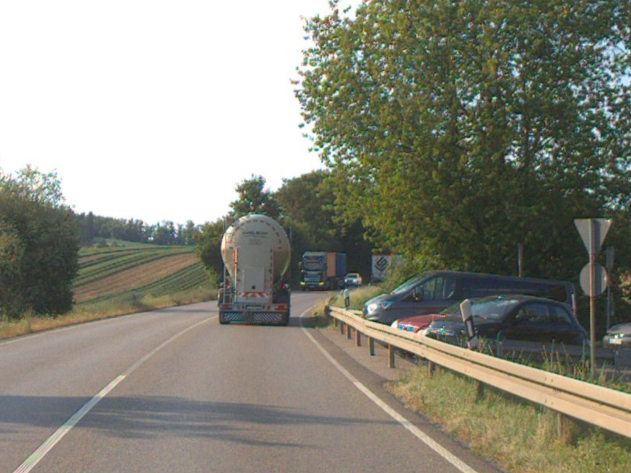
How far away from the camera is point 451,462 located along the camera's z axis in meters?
11.8

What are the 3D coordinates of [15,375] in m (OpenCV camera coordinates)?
(-4.73, 2.10, 20.94)

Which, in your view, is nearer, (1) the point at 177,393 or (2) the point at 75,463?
(2) the point at 75,463

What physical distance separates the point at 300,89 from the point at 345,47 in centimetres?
322

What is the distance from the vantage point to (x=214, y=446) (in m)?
12.5

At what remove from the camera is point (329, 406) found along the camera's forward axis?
16924mm

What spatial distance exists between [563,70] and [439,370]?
21801 millimetres

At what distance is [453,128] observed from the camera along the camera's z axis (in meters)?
42.3

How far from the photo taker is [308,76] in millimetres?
45364

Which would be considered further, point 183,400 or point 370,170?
point 370,170

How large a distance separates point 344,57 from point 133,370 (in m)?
23.2

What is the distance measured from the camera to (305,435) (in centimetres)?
1360

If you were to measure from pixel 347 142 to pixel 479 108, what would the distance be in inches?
228

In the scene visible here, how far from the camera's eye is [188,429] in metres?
13.9

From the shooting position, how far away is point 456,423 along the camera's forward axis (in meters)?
14.7

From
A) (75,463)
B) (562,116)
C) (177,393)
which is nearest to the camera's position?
(75,463)

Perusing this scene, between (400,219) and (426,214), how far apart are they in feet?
2.80

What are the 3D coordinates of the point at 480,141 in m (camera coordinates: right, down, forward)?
(4.93, -2.73, 41.14)

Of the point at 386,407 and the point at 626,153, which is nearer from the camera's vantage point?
the point at 386,407

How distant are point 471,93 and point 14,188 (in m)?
36.1

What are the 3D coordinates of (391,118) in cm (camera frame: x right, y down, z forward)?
(229, -343, 4177)

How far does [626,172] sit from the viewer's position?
41.2 metres

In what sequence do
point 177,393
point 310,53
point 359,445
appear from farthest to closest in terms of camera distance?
1. point 310,53
2. point 177,393
3. point 359,445
